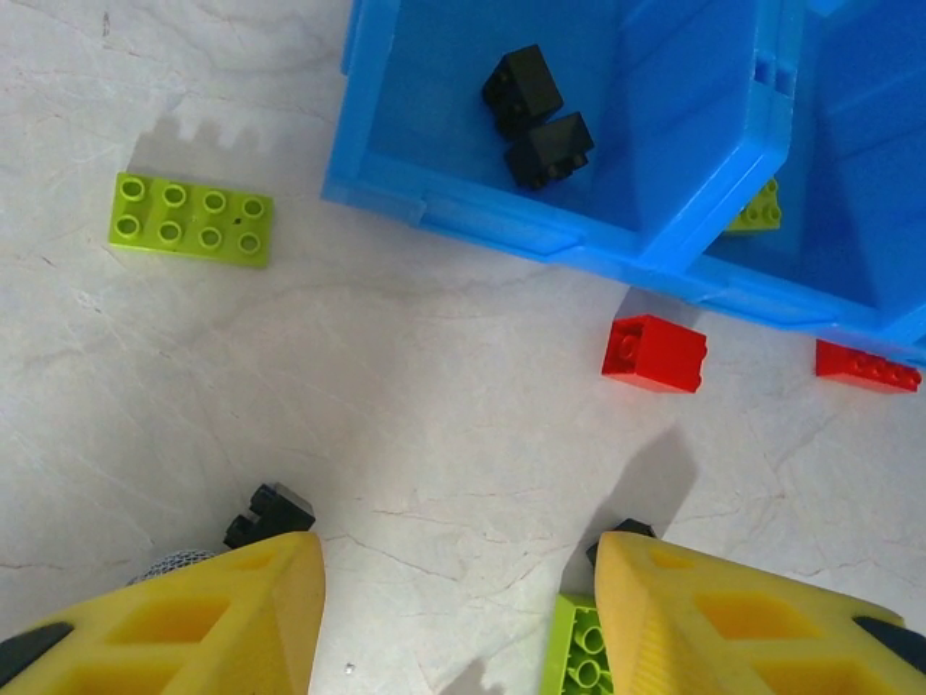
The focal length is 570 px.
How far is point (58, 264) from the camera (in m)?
0.235
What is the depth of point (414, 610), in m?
0.272
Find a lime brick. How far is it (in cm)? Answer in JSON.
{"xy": [760, 216], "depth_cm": 32.3}
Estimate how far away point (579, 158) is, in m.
0.281
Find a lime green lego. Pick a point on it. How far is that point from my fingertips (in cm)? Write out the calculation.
Where the fingertips would meet: at (459, 564), depth ≈ 9.3 cm
Lime green lego: at (194, 220), depth ≈ 24.4 cm
Ahead = object depth − fingertip depth = 24.4 − 9.3 = 15.1 cm
Right of the fingertips ≈ -11.3 cm
Down from the fingertips ≈ -9.1 cm
Distance = √(ahead² + right² + down²) = √(15.1² + (-11.3)² + (-9.1)²) = 20.9 cm
